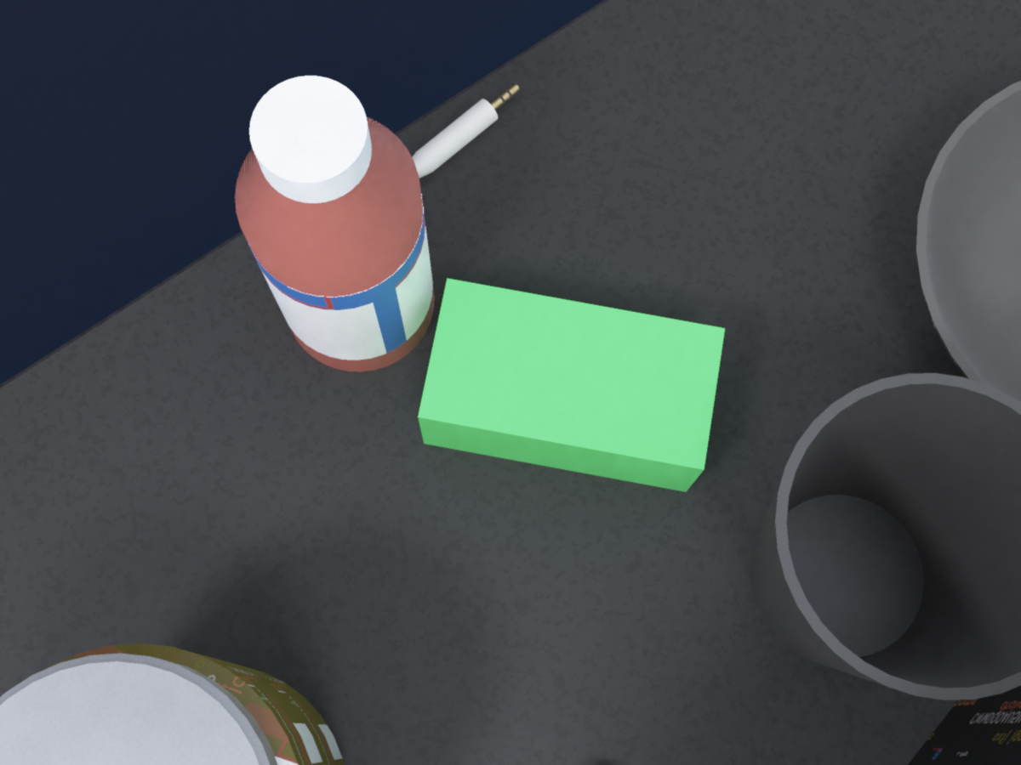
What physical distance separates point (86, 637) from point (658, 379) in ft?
0.68

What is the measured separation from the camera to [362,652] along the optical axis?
430mm

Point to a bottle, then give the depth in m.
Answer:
(336, 225), 0.350 m

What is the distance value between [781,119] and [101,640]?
1.000ft

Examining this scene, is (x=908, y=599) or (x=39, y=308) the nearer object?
(x=908, y=599)

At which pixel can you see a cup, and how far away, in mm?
(902, 539), 438 mm

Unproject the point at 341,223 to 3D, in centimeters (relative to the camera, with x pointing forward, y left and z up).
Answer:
(35.0, 4.6, 4.3)

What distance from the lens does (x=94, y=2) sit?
0.57 meters

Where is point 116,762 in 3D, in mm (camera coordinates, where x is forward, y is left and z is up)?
(300, 91, -88)

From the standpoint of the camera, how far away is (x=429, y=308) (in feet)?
1.47

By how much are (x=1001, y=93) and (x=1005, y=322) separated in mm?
80

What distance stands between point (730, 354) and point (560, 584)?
0.334 feet

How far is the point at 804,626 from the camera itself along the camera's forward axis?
1.137ft

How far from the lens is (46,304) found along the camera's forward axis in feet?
2.52

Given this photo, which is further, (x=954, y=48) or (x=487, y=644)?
(x=954, y=48)

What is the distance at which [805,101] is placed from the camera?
0.48 metres

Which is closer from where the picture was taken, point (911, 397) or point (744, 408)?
point (911, 397)

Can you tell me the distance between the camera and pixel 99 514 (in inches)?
17.34

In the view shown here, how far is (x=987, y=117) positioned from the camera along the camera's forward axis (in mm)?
441
